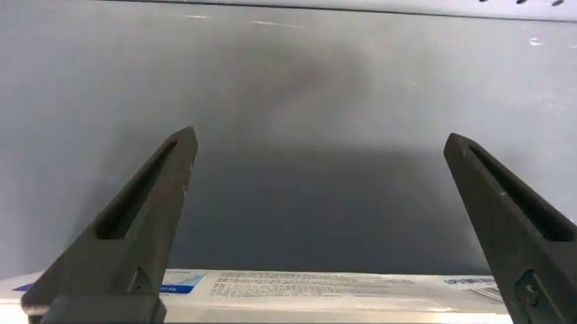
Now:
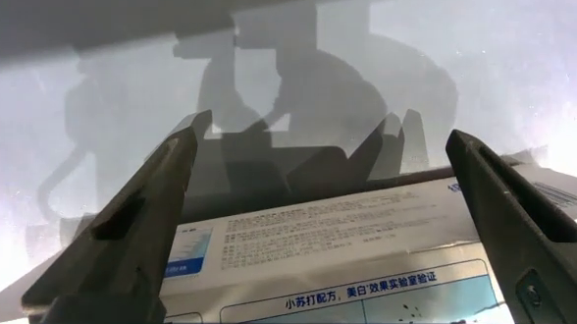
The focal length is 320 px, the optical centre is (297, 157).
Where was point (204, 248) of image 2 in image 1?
moved
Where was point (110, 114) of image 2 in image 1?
out of view
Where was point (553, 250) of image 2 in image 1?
on the gripper
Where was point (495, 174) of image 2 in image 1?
on the gripper
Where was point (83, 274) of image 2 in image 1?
on the gripper
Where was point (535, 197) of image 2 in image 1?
on the gripper
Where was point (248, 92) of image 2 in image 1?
out of view
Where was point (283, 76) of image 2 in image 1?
out of view
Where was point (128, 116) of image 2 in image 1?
out of view
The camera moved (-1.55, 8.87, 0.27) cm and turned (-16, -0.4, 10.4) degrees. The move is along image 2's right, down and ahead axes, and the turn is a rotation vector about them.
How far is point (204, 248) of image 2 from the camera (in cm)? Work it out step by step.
Same point in image 1: it moved, so can't triangulate
Depth ≈ 12.5 cm
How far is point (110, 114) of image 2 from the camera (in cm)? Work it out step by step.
Same point in image 1: out of view, so can't triangulate
Depth ≈ 14.4 cm
